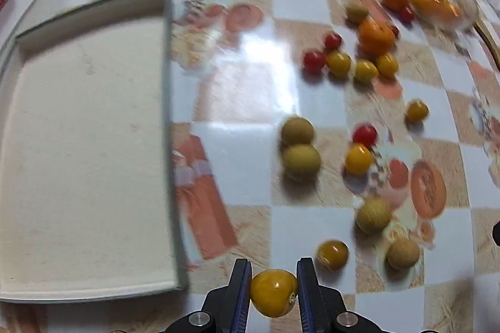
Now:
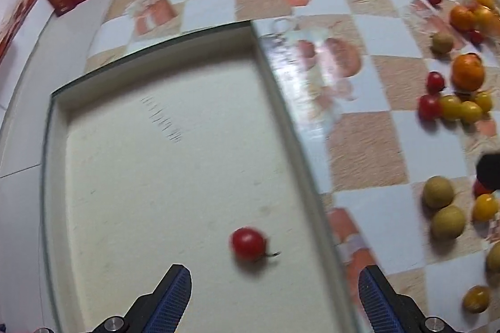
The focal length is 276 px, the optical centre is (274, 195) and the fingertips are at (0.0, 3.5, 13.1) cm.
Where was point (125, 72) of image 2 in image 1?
[68, 23]
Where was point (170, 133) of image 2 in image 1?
[87, 70]
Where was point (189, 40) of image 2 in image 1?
[117, 0]
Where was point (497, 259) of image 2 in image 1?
[366, 216]
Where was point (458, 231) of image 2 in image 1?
[310, 172]
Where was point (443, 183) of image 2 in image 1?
[302, 123]
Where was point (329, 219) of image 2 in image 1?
[176, 143]
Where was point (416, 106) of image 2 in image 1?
[302, 59]
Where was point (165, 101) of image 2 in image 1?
[92, 47]
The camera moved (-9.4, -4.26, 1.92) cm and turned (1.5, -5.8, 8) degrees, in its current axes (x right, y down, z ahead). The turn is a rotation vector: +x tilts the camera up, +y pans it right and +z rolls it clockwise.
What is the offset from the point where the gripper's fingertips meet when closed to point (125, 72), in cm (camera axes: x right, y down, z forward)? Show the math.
Match in image 1: (68, 23)
Lens distortion: too large to triangulate
Estimated depth ≈ 21.9 cm
Right of the camera ≈ -14.4 cm
Down from the camera ≈ -11.8 cm
Offset = (right, down, depth) - fingertips = (-14.4, -11.8, 21.9) - (0.0, 3.5, 13.1) = (-14.4, -15.3, 8.8) cm
Is that point where the fingertips would close? no
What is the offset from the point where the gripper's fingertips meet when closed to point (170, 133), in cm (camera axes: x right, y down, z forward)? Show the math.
Match in image 1: (87, 70)
Lens distortion: too large to triangulate
Estimated depth ≈ 21.1 cm
Right of the camera ≈ -8.5 cm
Down from the camera ≈ -5.1 cm
Offset = (right, down, depth) - fingertips = (-8.5, -5.1, 21.1) - (0.0, 3.5, 13.1) = (-8.5, -8.6, 8.0) cm
Is that point where the fingertips would close? no
